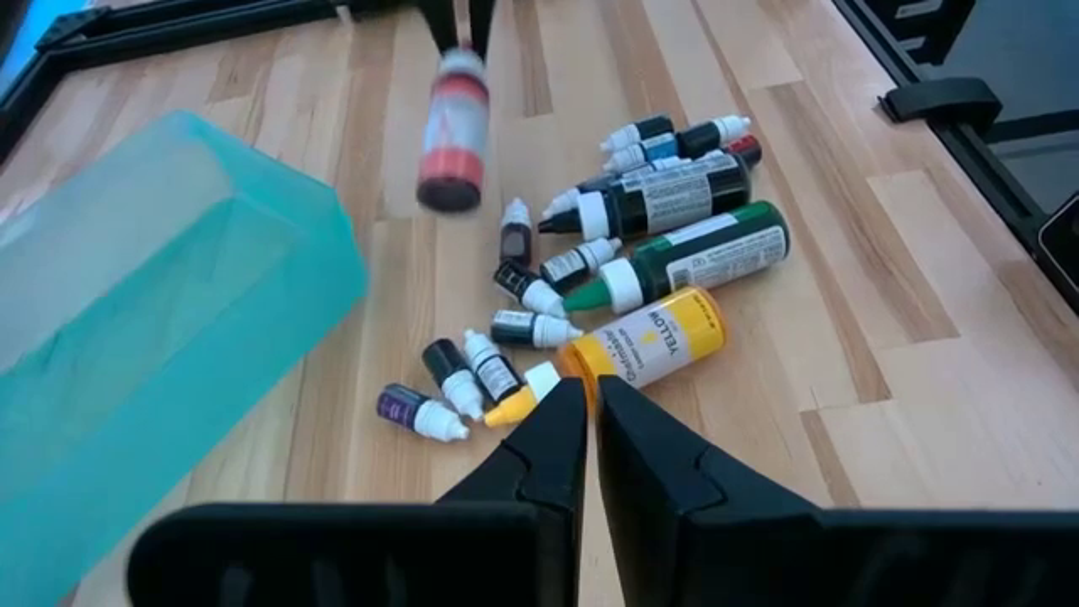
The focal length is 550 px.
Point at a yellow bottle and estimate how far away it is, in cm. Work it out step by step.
Position in the image: (661, 338)
Edges: (486, 422), (718, 309)
Size in the image = √((718 − 486)² + (422 − 309)²) = 258 px
True size ≈ 12.1 cm
Depth = focal length × true size ÷ size in the image = 550 × 12.1 ÷ 258 = 25.8 cm
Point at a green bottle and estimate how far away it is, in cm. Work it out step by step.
Position in the image: (725, 247)
Edges: (565, 306), (785, 225)
Size in the image = √((785 − 565)² + (306 − 225)²) = 234 px
True size ≈ 11.9 cm
Depth = focal length × true size ÷ size in the image = 550 × 11.9 ÷ 234 = 28.0 cm
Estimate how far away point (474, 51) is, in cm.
32.5
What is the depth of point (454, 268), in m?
0.335
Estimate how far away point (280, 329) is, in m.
0.292
